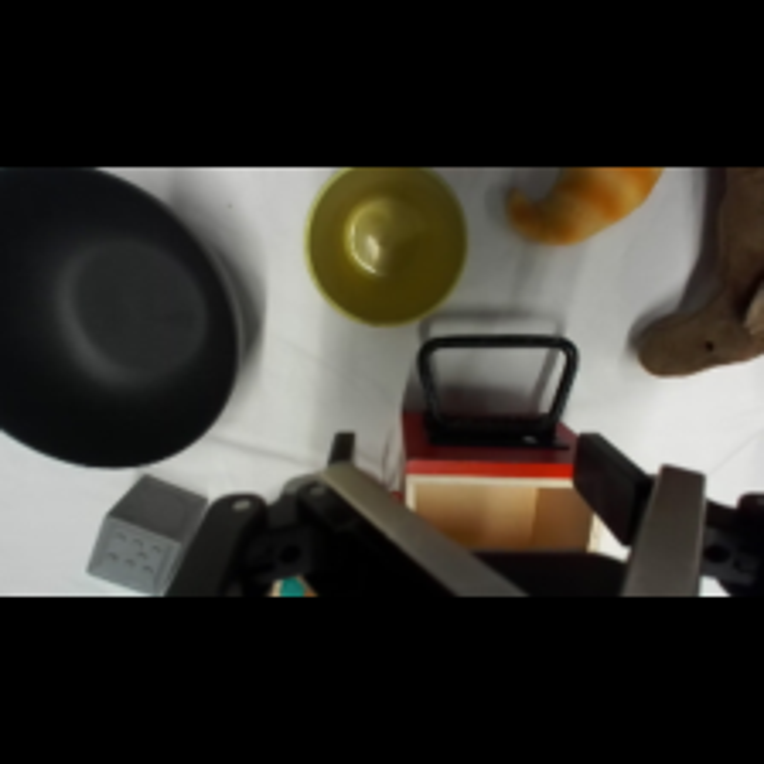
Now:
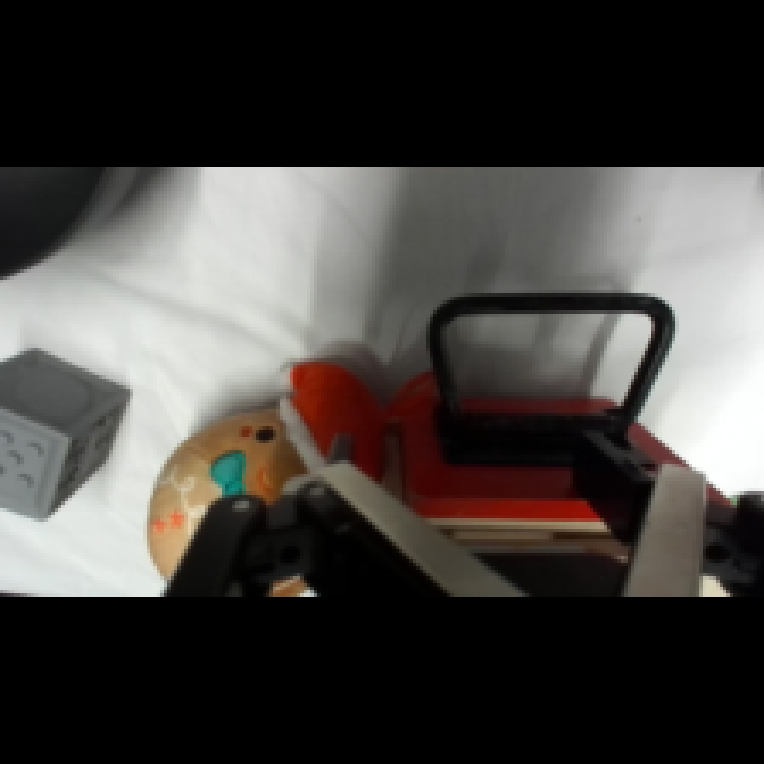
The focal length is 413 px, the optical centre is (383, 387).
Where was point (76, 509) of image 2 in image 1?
hidden
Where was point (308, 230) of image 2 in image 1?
[330, 401]
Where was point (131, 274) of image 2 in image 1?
[214, 429]
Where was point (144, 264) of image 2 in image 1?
[223, 423]
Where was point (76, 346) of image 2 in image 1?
[174, 473]
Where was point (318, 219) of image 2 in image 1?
[337, 395]
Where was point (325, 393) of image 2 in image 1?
hidden
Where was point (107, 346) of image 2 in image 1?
[195, 472]
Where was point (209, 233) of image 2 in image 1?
[266, 404]
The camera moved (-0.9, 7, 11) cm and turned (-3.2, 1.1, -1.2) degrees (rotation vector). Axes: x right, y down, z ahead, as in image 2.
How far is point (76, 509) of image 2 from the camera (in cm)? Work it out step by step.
Match in image 1: hidden, so can't triangulate
Estimated depth ≈ 26.8 cm
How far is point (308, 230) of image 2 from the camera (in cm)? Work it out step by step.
Match in image 1: (330, 401)
Lens distortion: small
With the camera's turn undone = (330, 401) rotated by (3.2, -1.1, 1.2) degrees = (322, 377)
Shift in y = 377 - 230 = 147 px
Pixels from centre = 377 - 387 = -10 px
Depth = (focal length × move down - pixels from centre × move ahead) / shift = (413 × 7 - (-10) × 11) / 147 = (2891 - (-110)) / 147 = 3001 / 147 = 20.4 cm
